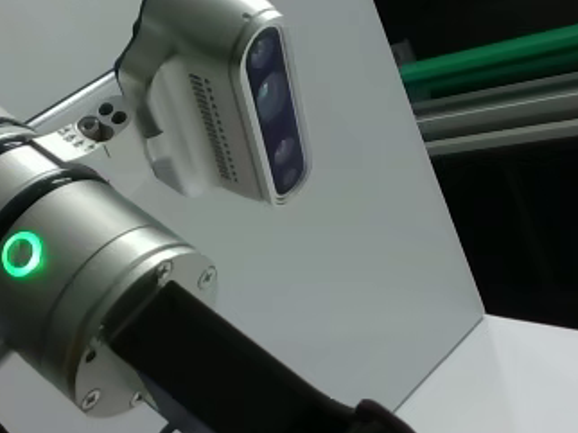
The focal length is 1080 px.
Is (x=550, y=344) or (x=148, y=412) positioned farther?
(x=550, y=344)

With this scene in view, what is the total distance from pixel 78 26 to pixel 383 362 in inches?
16.24

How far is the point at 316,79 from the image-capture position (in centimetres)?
89.8

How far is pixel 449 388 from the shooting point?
994 millimetres

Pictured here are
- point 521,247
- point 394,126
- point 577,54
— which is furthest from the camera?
point 521,247

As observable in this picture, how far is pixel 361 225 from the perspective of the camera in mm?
943

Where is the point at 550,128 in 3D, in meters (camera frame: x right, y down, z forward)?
(0.581, -0.195, 2.485)

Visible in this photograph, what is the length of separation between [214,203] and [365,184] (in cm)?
15.9

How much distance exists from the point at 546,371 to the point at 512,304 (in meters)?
2.157

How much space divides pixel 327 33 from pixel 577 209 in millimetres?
1985

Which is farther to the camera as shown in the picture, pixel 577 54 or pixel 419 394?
pixel 577 54

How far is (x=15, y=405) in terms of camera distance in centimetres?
75.2

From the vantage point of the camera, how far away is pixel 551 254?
2.896 metres

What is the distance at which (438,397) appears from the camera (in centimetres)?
98.8

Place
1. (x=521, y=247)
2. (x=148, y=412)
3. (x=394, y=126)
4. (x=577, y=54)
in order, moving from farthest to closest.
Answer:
(x=521, y=247)
(x=577, y=54)
(x=394, y=126)
(x=148, y=412)

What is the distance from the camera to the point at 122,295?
0.326m

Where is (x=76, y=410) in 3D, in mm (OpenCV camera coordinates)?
(-155, 142, 783)

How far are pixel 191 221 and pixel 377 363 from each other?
0.800 feet

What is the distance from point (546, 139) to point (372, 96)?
5.426 ft

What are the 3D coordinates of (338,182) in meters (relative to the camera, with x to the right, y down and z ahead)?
(0.042, -0.029, 0.922)

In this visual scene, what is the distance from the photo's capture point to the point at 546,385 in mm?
953

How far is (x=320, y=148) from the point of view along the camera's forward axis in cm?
90.5
